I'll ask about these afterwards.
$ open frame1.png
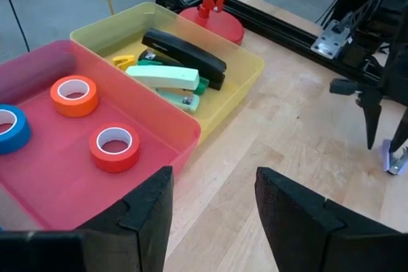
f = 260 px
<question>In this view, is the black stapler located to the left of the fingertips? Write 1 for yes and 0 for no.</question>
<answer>1</answer>
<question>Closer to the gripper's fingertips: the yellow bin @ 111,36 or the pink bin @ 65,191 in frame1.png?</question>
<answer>pink bin</answer>
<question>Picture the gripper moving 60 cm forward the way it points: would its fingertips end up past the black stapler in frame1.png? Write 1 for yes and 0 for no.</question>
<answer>1</answer>
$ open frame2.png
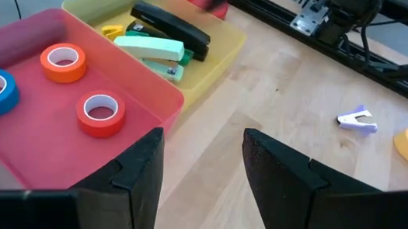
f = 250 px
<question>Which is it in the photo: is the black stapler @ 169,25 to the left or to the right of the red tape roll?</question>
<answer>right</answer>
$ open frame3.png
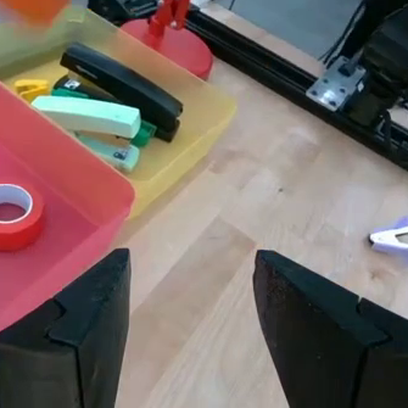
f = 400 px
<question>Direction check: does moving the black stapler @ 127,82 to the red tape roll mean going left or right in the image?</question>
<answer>left</answer>
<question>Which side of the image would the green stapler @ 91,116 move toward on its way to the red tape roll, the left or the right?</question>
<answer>left</answer>
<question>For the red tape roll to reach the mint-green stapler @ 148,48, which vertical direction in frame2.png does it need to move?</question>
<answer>up</answer>
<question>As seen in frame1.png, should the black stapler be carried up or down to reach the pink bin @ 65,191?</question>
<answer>down</answer>
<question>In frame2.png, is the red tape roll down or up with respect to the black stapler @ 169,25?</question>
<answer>down</answer>
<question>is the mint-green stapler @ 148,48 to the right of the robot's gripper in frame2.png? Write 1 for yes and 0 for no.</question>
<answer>0</answer>
